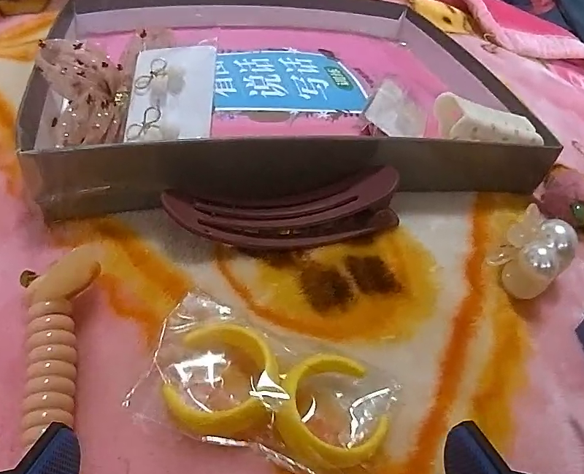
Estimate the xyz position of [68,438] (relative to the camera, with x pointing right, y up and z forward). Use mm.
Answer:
(-56, -49, 95)

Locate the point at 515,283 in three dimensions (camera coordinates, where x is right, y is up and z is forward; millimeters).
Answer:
(104, -18, 190)

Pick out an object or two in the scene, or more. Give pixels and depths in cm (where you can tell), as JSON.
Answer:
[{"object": "grey tray", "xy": [297, 177], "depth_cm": 20.0}, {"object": "brown hair clip", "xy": [281, 209], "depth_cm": 19.9}, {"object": "coiled peach hair tie", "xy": [52, 367]}]

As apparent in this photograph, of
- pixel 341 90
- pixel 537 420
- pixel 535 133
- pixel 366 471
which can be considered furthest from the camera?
pixel 341 90

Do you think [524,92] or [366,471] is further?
[524,92]

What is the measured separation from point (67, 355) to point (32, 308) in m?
0.02

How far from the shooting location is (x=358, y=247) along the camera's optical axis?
0.20 metres

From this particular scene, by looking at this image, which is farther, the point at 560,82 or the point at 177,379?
the point at 560,82

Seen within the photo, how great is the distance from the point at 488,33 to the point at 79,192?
1.638 ft

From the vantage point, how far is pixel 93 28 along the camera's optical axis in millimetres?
315

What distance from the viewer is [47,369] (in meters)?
0.12

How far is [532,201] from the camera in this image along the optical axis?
0.26 metres

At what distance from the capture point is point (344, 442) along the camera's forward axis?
0.13 metres

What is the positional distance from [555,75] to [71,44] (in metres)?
0.50

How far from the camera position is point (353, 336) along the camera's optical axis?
0.533 feet

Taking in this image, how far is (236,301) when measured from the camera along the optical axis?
0.545ft

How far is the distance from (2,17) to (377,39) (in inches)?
14.38

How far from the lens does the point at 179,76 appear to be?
0.20 meters
